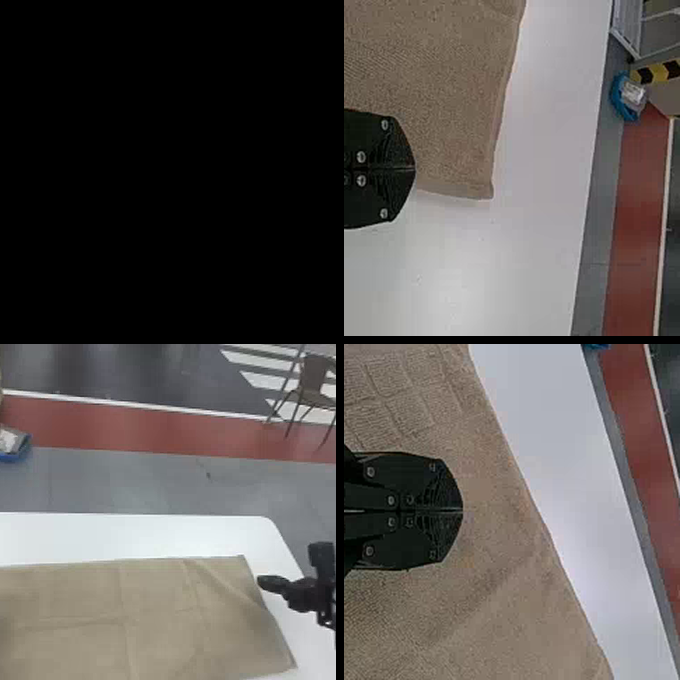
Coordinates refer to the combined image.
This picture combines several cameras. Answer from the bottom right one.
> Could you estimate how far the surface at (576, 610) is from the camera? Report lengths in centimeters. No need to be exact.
Roughly 36 cm from the viewpoint.
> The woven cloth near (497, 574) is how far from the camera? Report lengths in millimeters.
287 mm.
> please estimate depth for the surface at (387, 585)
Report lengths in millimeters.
Roughly 227 mm.
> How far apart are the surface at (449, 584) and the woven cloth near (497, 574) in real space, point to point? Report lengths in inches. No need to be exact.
Estimated: 2 in.
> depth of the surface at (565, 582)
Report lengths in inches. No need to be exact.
That's 14 in.
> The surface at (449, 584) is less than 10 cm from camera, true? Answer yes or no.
No.
